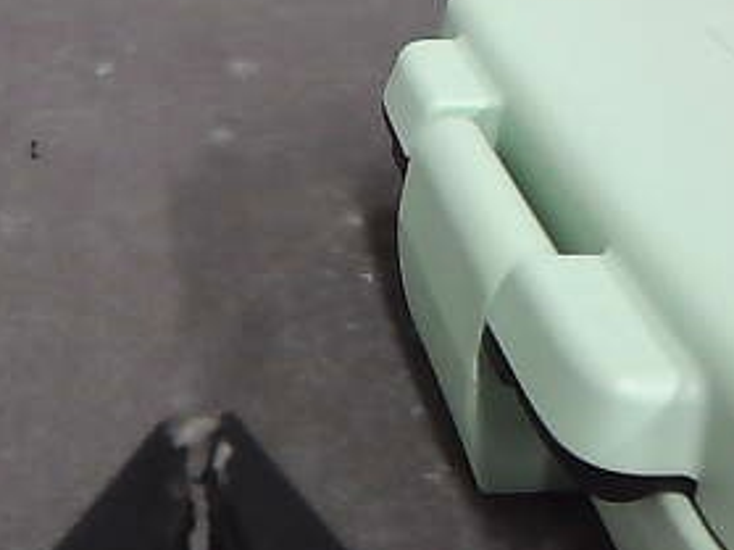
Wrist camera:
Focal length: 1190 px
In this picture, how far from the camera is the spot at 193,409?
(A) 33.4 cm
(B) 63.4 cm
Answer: (A)
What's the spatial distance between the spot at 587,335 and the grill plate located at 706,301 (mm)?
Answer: 24 mm
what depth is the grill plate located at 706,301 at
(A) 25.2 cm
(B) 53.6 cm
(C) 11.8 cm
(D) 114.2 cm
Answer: (A)
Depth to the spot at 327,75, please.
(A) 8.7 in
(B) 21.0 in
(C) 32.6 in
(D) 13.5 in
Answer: (B)
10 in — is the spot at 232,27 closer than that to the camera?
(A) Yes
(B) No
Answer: (B)
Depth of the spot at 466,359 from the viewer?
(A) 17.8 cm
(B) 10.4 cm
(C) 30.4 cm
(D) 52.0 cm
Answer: (C)
